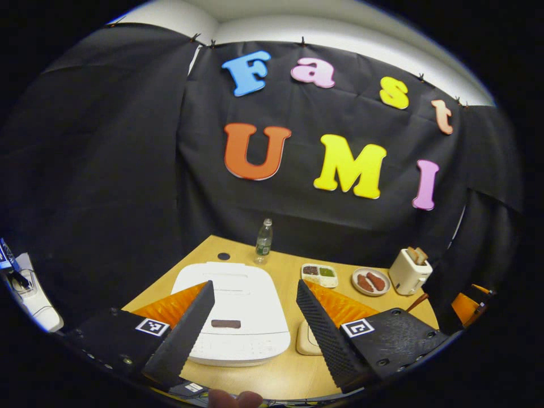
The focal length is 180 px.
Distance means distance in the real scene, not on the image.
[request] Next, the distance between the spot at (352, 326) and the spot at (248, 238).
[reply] 83.7 centimetres.
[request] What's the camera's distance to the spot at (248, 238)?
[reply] 87.8 centimetres.
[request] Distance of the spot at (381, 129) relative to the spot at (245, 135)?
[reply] 65.6 centimetres.
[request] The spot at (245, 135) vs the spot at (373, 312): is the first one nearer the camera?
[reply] No.
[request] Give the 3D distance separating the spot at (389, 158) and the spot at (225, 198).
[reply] 83.0 centimetres.
